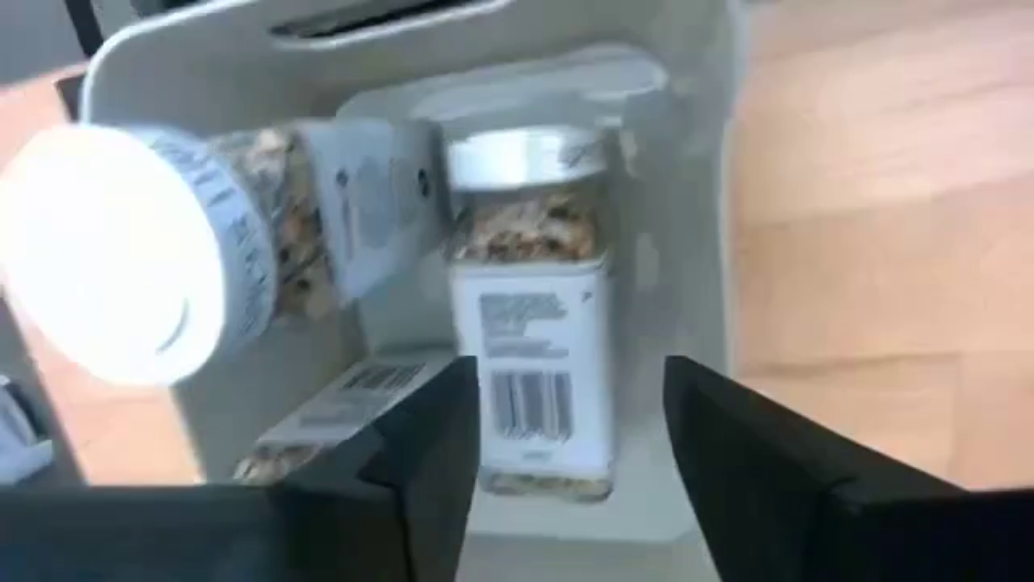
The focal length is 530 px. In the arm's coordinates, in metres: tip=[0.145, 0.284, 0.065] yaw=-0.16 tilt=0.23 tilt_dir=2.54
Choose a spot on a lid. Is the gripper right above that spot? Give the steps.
Lid: at (138, 244)
Spot straight below the gripper: (582, 347)
Error right in the image ~ -0.063 m
Error up in the image ~ 0.034 m
Image right, in the arm's axes = (cos(yaw), sin(yaw)) = (cos(-0.16), sin(-0.16)) = (0.987, -0.159)
Image up, in the arm's axes = (-sin(yaw), cos(yaw)) = (0.159, 0.987)
Move = error right * image right + error up * image up = -0.063 * (0.987, -0.159) + 0.034 * (0.159, 0.987) = (-0.057, 0.044) m
Goal = tip + move = (0.145, 0.284) + (-0.057, 0.044) = (0.088, 0.328) m
Length of the move = sqrt((-0.057)**2 + 0.044**2) = 0.072 m
Lined up (within 0.02 m)? 0.072 >= 0.02, so no
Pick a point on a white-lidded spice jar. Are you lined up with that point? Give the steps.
White-lidded spice jar: at (529, 249)
Spot straight below the gripper: (582, 347)
Error right in the image ~ -0.014 m
Error up in the image ~ 0.025 m
Image right, in the arm's axes = (cos(yaw), sin(yaw)) = (cos(-0.16), sin(-0.16)) = (0.987, -0.159)
Image up, in the arm's axes = (-sin(yaw), cos(yaw)) = (0.159, 0.987)
Move = error right * image right + error up * image up = -0.014 * (0.987, -0.159) + 0.025 * (0.159, 0.987) = (-0.010, 0.027) m
Goal = tip + move = (0.145, 0.284) + (-0.010, 0.027) = (0.135, 0.311) m
Length of the move = sqrt((-0.010)**2 + 0.027**2) = 0.029 m
Lined up (within 0.02 m)? 0.029 >= 0.02, so no
